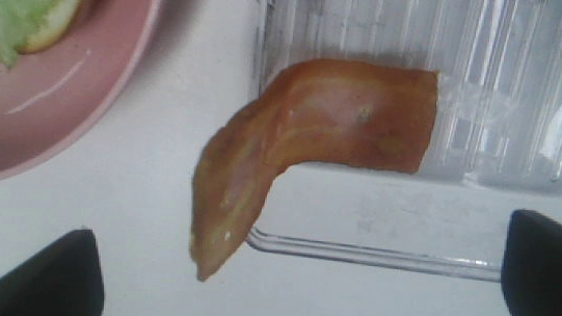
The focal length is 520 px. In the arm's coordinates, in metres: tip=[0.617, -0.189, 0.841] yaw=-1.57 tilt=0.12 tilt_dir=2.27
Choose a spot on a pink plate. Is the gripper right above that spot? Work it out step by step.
Pink plate: pixel (24, 114)
Where the gripper would land: (309, 116)
Offset right in the picture ≈ -0.112 m
Offset up in the picture ≈ -0.008 m
Picture right, in the arm's axes = (cos(yaw), sin(yaw)) = (cos(-1.57), sin(-1.57)) = (0.001, -1.000)
Picture up, in the arm's axes = (-sin(yaw), cos(yaw)) = (1.000, 0.001)
Move = offset right × picture right + offset up × picture up = -0.112 × (0.001, -1.000) + (-0.008) × (1.000, 0.001) = (-0.008, 0.112) m
New position = tip + move = (0.617, -0.189) + (-0.008, 0.112) = (0.609, -0.077) m
Distance to move = √((-0.008)² + 0.112²) = 0.112 m
Lined up (within 0.02 m)? 0.112 ≥ 0.02, so no
